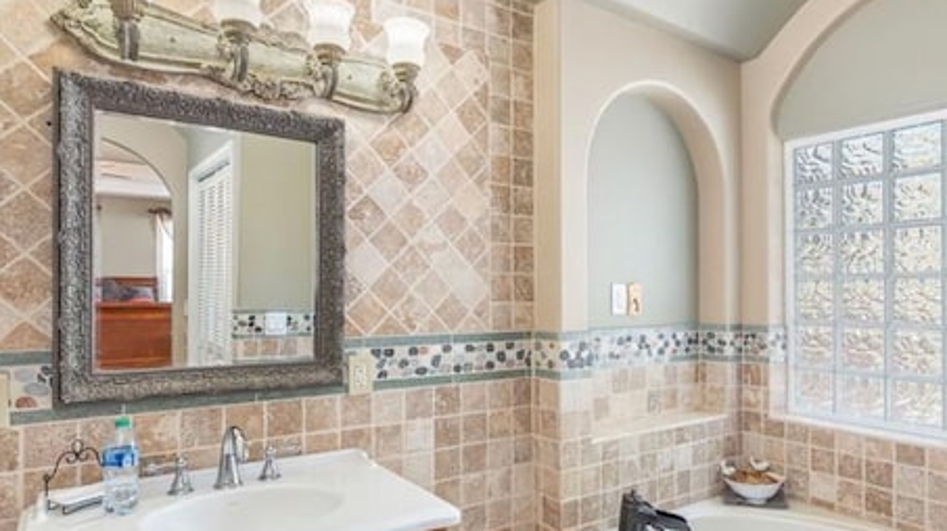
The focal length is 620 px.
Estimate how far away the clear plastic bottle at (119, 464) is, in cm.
140.9
